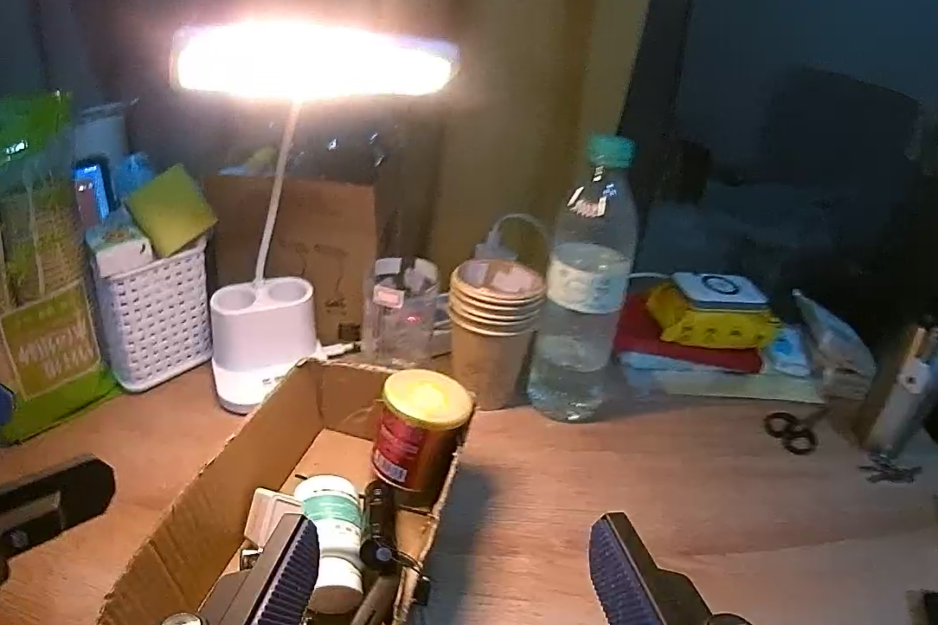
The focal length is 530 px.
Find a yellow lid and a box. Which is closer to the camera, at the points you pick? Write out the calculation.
Yellow lid: pixel (429, 398), depth ≈ 33.4 cm
Box: pixel (314, 426), depth ≈ 39.4 cm
Comparison: 33.4 < 39.4
Closer: yellow lid
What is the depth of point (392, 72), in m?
0.253
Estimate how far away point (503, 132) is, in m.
0.490
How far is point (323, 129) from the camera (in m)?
0.470
